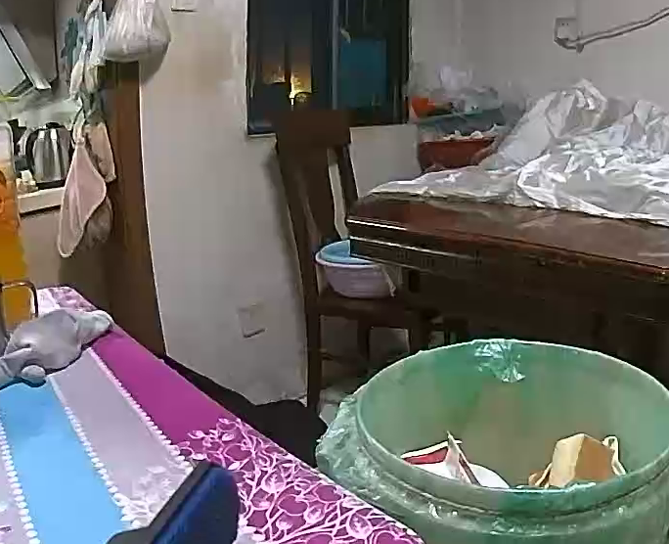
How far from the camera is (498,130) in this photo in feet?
6.620

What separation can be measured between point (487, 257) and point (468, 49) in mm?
1644

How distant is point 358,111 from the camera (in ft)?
7.117

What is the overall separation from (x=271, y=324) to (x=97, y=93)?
90.0cm

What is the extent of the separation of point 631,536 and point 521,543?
0.075 metres

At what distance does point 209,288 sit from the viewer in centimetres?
176.6

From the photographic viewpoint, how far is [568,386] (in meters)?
0.496

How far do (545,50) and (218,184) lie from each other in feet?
4.062

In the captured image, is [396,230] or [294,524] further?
[396,230]

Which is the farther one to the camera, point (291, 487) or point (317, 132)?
point (317, 132)

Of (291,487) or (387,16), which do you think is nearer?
(291,487)

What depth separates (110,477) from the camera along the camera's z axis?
13.95 inches

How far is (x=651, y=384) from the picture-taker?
1.377ft

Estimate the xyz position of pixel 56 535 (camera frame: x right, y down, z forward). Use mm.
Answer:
(-168, 142, 293)

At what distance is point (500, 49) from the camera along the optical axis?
2121mm

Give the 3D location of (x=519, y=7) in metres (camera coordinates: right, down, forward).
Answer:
(0.644, -1.006, 2.022)

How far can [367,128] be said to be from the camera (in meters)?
2.098

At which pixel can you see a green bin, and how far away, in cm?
[511,518], 31.4 cm
